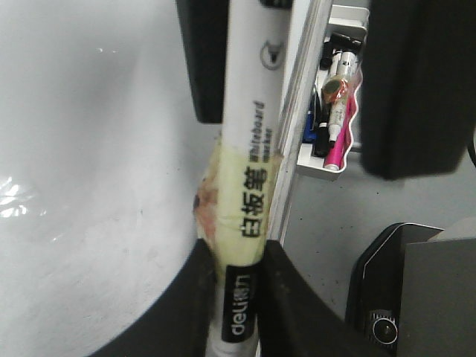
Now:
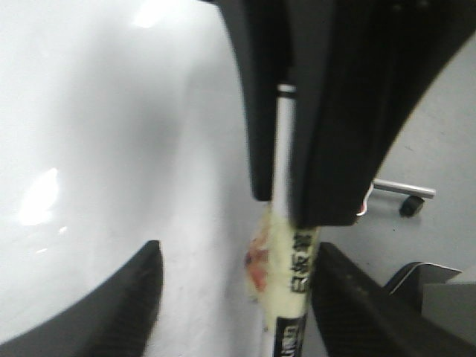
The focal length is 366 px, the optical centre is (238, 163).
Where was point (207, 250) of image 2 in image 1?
[157, 206]
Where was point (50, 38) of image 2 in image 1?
out of view
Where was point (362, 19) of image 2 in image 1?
out of view
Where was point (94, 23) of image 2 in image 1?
out of view
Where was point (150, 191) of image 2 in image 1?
[81, 136]
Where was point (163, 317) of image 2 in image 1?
[101, 284]
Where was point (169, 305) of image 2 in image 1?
[111, 269]
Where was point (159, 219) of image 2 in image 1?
[94, 170]
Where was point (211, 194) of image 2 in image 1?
[162, 142]
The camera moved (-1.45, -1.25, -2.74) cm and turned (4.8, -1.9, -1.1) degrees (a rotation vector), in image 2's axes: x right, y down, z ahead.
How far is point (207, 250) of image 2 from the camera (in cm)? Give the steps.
Same point in image 1: (157, 206)
Lens distortion: small
With the camera's turn undone = (157, 206) rotated by (-4.8, 1.9, 1.1) degrees = (168, 236)
Disparity in x = 168 - 207 = -39 px
Pixels from centre = 168 - 238 = -70 px
Depth = (focal length × move right - pixels from centre × move ahead) / disparity = (366 × (-1.45) - (-70) × (-2.74)) / (-39) = (-530.7 - 191.8) / (-39) = -722.5 / (-39) = 18.5 cm
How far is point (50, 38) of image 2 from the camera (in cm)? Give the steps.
Same point in image 1: out of view, so can't triangulate
Depth by eye ≈ 15.4 cm
